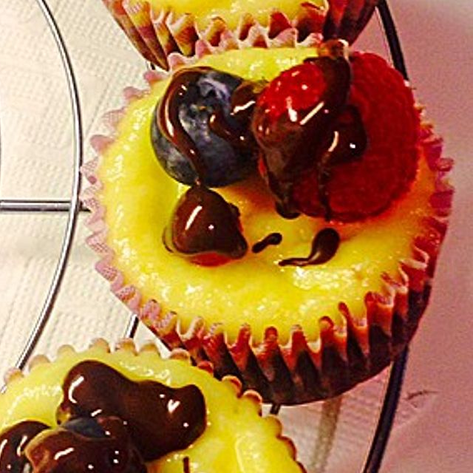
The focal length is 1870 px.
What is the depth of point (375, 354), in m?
0.324
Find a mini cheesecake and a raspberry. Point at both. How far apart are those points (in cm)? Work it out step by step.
Mini cheesecake: pixel (284, 264), depth ≈ 31.0 cm
Raspberry: pixel (340, 140), depth ≈ 28.9 cm
Difference in the image plane ≈ 2.1 cm
Depth difference = 31.0 - 28.9 = 2.1 cm
Total distance = √(difference in the image plane² + depth difference²) = √(2.1² + 2.1²) = 3.0 cm
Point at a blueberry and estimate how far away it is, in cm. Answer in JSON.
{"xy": [206, 128], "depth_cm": 30.1}
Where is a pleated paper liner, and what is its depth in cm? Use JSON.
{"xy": [295, 355], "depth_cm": 31.2}
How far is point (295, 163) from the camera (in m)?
0.291
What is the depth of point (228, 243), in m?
0.304
